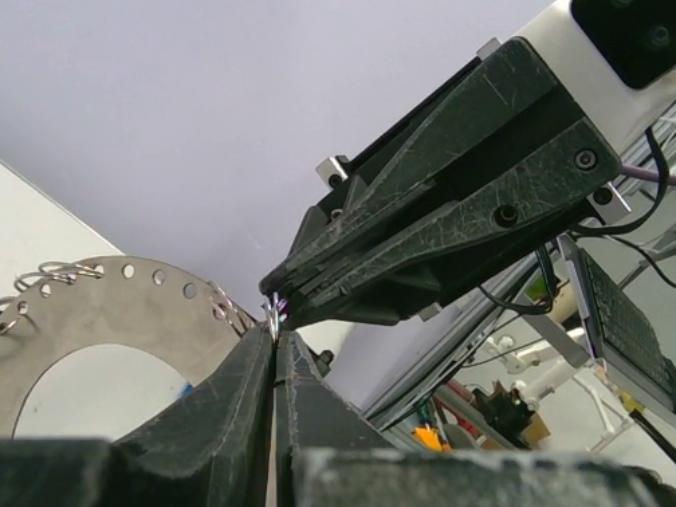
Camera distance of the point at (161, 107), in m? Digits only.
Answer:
0.784
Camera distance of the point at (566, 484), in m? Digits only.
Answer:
0.033
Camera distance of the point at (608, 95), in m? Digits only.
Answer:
0.207
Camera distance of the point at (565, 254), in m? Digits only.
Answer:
0.747
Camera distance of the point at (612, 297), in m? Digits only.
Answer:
0.766
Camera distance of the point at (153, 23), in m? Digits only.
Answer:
0.752
